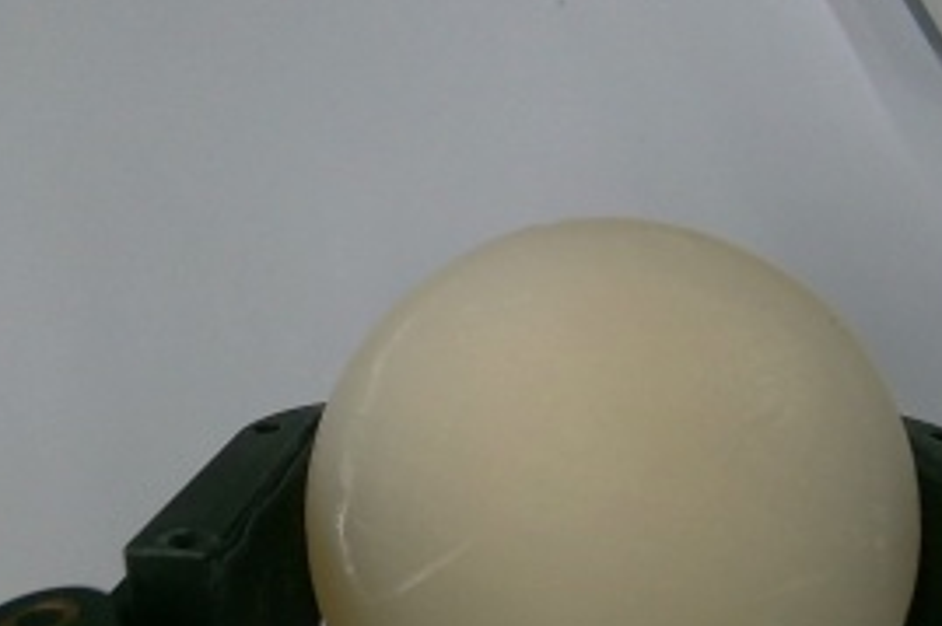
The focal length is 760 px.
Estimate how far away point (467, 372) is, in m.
0.076
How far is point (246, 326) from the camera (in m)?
0.167
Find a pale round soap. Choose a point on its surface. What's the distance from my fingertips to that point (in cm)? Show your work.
Where the fingertips would meet: pixel (576, 453), depth ~ 11.2 cm
Pale round soap: pixel (614, 526), depth ~ 7.3 cm
Forward = object depth - fingertip depth = 7.3 - 11.2 = -3.9 cm
Right of the fingertips ~ 0.1 cm
Down from the fingertips ~ 0.4 cm
Total distance = sqrt(forward**2 + right**2 + down**2) = sqrt((-3.9)**2 + 0.1**2 + 0.4**2) = 3.9 cm
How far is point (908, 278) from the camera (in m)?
0.157
